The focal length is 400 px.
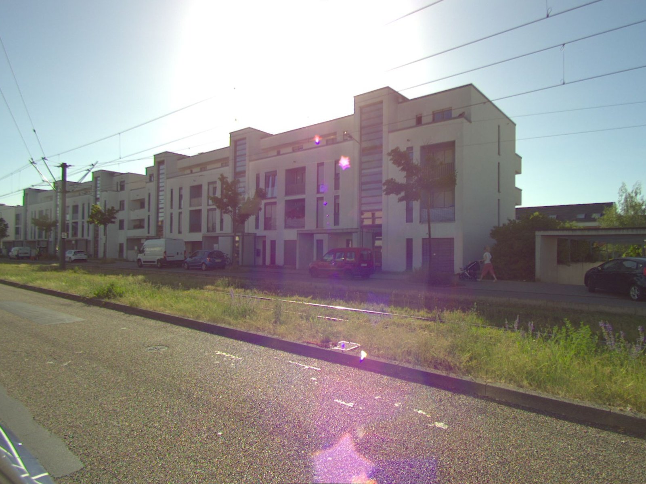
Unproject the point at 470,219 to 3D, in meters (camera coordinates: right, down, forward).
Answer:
(9.70, -1.46, 26.37)

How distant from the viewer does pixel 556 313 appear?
384 inches

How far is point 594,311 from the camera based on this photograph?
1025 centimetres

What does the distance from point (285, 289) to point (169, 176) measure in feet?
130

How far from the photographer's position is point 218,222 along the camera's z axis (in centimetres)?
4216

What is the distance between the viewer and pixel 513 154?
3447cm

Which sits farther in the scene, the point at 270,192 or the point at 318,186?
the point at 270,192

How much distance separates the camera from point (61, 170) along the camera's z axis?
91.0 ft

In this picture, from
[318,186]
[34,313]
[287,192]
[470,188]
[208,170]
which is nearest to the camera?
[34,313]

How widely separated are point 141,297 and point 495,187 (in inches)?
1074

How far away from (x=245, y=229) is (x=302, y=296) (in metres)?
26.8

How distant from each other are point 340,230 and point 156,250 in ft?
52.2

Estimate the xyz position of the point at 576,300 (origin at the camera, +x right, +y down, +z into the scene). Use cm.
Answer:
(824, 185, 1302)

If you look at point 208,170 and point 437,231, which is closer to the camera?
point 437,231

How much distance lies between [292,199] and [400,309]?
2621 centimetres

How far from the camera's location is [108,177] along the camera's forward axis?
6176 centimetres

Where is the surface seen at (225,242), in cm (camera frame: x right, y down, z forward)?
(-989, 7, 4119)

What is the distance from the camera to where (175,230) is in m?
47.6

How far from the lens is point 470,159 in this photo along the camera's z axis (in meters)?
26.5

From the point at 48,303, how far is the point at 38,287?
3786mm

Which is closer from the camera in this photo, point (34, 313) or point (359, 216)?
point (34, 313)

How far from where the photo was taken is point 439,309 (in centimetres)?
1008

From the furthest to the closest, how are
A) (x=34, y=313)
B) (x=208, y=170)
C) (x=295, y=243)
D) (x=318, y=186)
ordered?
(x=208, y=170) > (x=318, y=186) > (x=295, y=243) > (x=34, y=313)
